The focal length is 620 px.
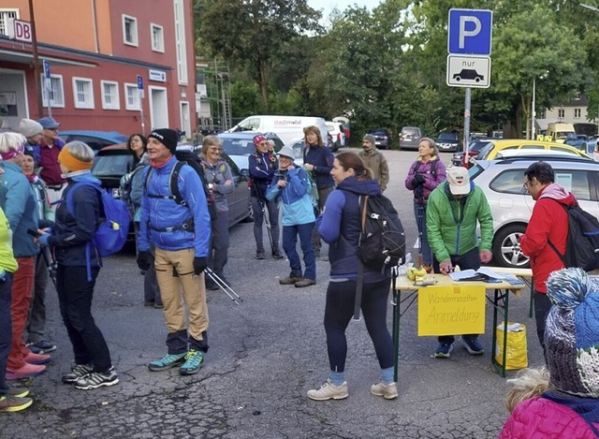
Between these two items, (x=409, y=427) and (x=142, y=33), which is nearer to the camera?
(x=409, y=427)

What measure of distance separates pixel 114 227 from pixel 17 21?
1614 cm

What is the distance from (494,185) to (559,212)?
14.7 feet

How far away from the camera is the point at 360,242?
4246mm

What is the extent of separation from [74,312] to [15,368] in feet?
2.65

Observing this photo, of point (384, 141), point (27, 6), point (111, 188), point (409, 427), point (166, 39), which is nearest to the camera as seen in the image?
point (409, 427)

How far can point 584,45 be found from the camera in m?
41.3

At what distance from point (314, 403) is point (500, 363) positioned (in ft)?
5.35

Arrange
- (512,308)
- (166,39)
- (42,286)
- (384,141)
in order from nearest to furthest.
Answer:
(42,286) → (512,308) → (166,39) → (384,141)

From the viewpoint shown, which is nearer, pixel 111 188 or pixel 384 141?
pixel 111 188

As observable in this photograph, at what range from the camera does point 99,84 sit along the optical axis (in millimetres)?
26422

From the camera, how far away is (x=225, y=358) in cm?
539

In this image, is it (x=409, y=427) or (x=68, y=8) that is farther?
(x=68, y=8)

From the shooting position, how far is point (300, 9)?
164 feet

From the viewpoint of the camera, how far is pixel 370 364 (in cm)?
521

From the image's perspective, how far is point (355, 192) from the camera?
168 inches

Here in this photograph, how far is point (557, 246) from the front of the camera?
4.39 m

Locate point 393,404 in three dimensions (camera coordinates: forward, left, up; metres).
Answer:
(4.46, -0.68, -1.34)

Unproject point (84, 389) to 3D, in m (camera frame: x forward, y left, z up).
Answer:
(4.71, 1.64, -1.30)

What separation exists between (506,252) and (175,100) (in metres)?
28.5

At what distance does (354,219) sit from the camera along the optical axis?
4273 mm

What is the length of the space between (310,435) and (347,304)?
0.91 meters

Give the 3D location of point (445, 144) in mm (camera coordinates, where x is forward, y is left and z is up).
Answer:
(39062, -9271, 4739)
